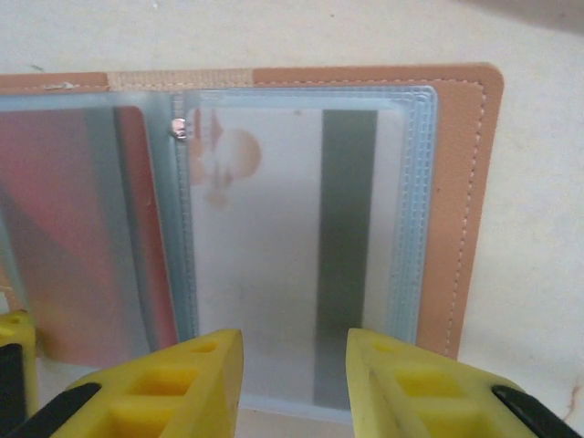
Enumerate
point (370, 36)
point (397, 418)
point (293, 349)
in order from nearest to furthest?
point (397, 418), point (370, 36), point (293, 349)

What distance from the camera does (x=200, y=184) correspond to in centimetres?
10.1

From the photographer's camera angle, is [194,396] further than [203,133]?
No

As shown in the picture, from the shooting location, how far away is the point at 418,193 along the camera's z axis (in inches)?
3.53

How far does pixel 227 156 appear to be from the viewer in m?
0.097

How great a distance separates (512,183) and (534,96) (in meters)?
0.021

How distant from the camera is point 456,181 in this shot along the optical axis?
88 millimetres

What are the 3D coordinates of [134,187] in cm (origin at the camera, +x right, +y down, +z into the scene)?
(-4.5, -0.9, 10.3)

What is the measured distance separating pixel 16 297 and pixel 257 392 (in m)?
0.093

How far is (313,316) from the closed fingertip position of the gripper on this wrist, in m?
0.012

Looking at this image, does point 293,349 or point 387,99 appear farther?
point 293,349

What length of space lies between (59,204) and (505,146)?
0.415 feet

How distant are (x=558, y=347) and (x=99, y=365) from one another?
0.487ft

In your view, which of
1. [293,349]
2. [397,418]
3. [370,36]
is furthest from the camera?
[293,349]

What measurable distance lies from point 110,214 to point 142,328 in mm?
40

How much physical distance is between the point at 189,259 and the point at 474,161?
0.272 ft

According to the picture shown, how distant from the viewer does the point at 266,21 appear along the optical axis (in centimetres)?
9.1

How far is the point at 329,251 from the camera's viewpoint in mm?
97

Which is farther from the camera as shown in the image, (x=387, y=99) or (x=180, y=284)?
(x=180, y=284)

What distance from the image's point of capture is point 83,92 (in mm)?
102

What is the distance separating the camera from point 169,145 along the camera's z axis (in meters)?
0.099

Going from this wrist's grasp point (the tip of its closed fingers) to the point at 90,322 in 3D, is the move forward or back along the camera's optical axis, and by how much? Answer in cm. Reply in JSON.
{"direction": "forward", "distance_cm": 2.9}

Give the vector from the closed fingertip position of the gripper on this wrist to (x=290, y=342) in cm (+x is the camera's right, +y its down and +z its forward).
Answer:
(-0.1, 0.4, 1.4)

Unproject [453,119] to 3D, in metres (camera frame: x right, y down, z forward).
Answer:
(0.039, -0.024, 0.086)

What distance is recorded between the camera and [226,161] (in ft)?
0.318

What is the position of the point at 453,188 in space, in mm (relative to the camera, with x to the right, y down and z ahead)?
(40, -8, 89)

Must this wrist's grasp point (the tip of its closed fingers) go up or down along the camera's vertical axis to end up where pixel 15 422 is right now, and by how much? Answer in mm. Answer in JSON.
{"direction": "down", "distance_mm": 28}
